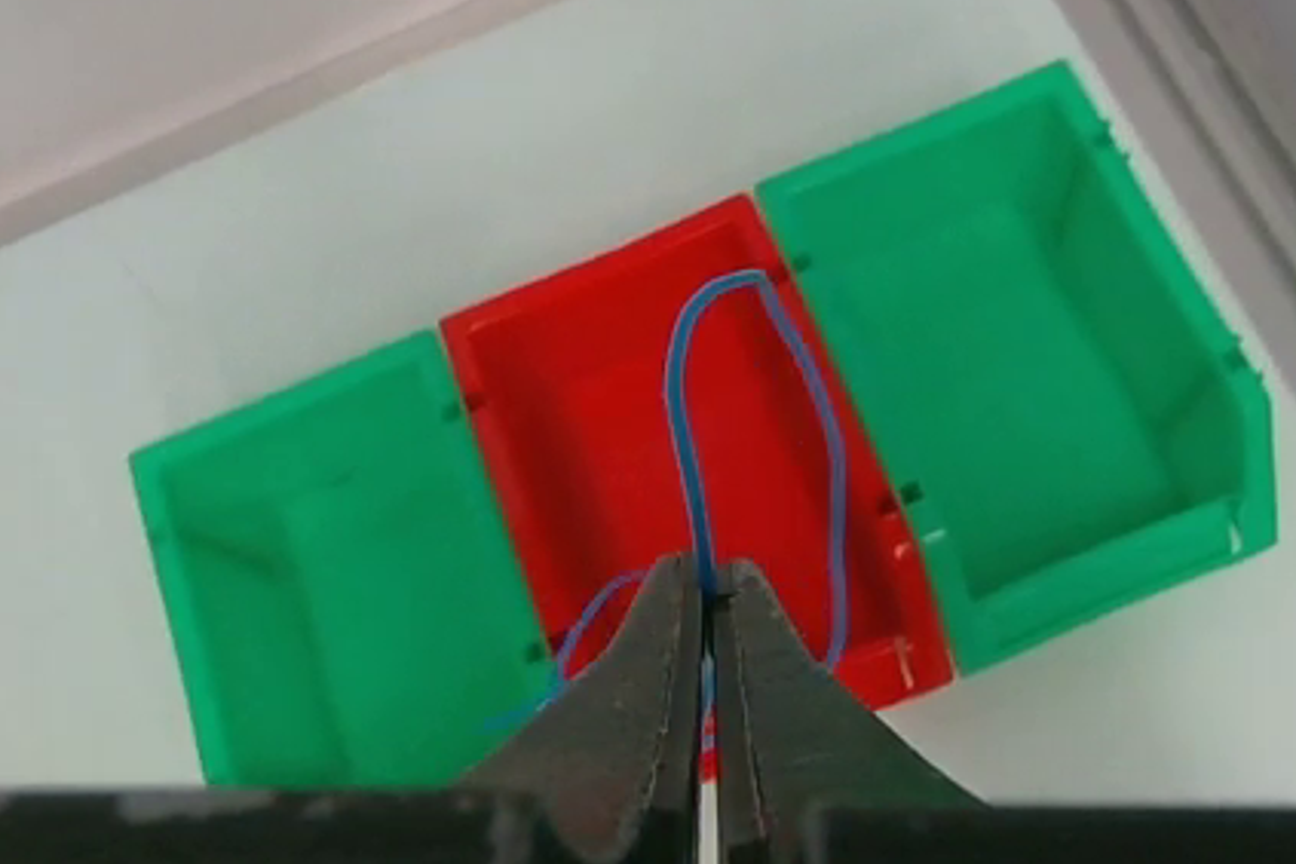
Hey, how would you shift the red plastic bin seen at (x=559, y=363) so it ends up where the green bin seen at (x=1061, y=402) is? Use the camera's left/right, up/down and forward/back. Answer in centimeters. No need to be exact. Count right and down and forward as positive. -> (19, 2, 0)
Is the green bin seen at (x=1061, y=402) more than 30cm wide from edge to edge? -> No
